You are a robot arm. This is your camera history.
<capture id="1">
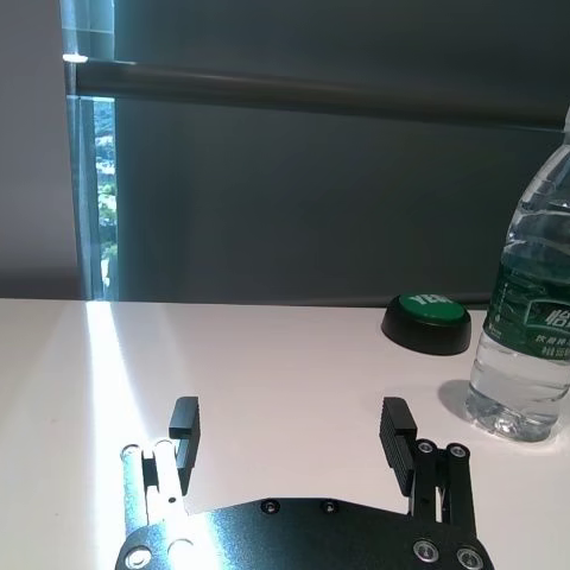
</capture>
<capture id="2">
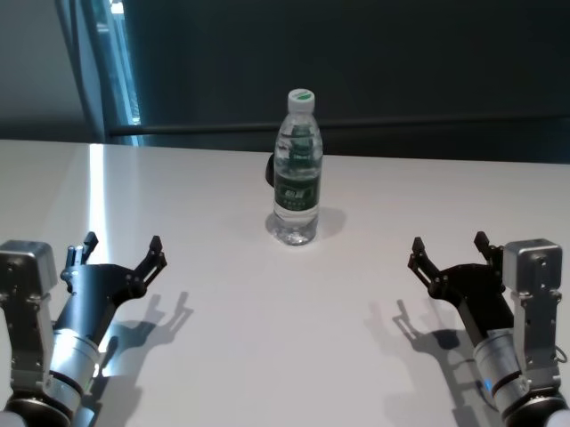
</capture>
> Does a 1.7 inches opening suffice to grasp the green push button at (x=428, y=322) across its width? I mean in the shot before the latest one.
Nope
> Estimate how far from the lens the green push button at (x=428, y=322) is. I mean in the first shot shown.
17.4 inches
